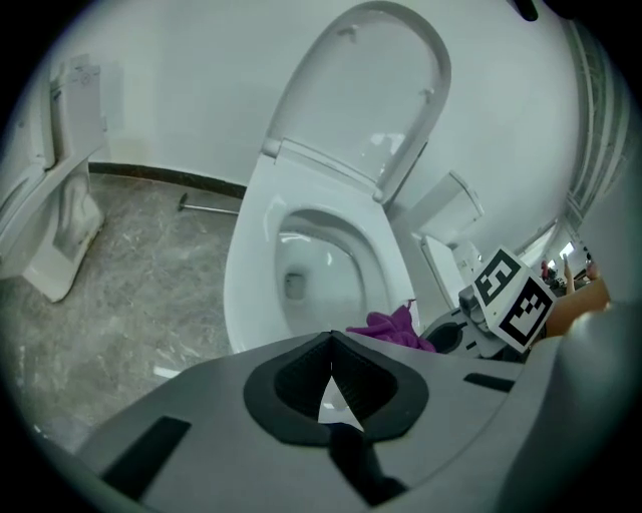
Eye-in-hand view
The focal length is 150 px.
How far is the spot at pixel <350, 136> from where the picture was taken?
Approximately 353 mm.
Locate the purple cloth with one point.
<390, 329>
